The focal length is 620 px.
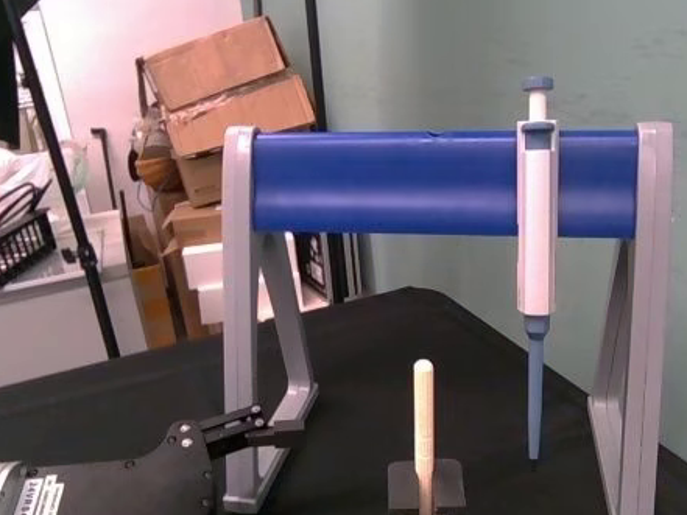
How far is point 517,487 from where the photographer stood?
466 millimetres

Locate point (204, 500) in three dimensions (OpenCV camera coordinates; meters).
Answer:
(-0.072, 0.127, 0.326)

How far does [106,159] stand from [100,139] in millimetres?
83

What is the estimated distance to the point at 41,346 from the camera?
117.7 centimetres

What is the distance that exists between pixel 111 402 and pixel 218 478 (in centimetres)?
18.6

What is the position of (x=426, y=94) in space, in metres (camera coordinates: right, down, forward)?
(0.174, -0.342, 1.273)

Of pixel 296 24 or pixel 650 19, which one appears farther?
pixel 296 24

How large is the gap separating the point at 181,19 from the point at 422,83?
5.135ft

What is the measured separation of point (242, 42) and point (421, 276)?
821mm

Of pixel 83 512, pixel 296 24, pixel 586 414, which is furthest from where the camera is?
pixel 296 24

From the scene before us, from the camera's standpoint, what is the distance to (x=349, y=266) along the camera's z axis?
5.911 ft

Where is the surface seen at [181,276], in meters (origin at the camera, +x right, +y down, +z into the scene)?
(-0.463, 0.054, 1.804)

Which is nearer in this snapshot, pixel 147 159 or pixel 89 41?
pixel 147 159

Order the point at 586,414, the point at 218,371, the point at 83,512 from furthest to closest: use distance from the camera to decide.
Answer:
the point at 218,371 → the point at 586,414 → the point at 83,512

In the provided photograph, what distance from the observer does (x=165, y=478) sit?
0.33m

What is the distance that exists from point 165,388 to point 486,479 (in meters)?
0.34

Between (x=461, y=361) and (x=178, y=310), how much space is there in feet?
5.66

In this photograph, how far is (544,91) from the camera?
14.52 inches

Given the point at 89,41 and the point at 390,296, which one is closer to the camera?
the point at 390,296

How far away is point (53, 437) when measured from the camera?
0.59 m

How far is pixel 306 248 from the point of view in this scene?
1.81 m

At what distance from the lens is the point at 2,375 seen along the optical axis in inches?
46.22

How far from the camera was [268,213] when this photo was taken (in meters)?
0.44
